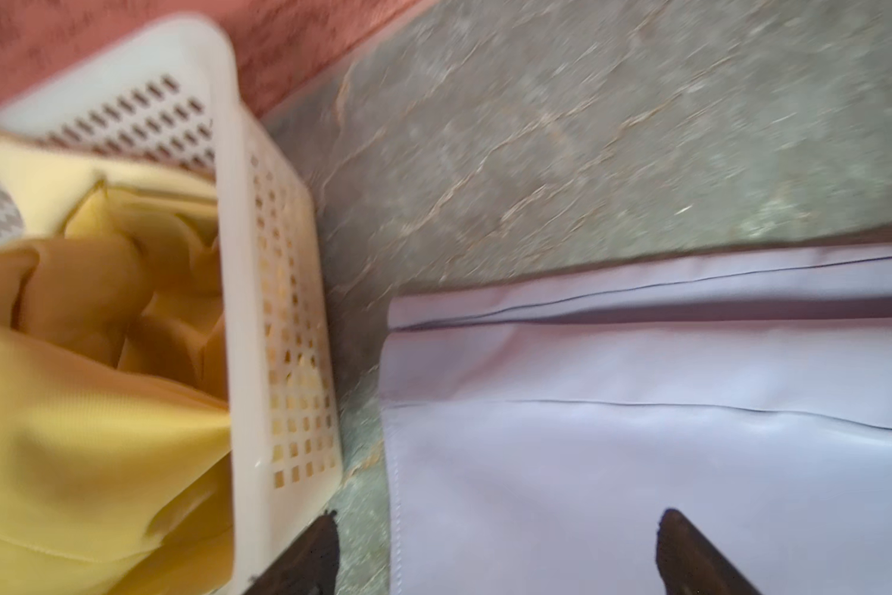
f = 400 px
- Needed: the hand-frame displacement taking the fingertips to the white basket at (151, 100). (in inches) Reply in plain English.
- To get to the white basket: 7.5 inches left, 3.2 inches up and 7.1 inches forward.
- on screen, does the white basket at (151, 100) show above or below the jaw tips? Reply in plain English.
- The white basket at (151, 100) appears above the jaw tips in the shot.
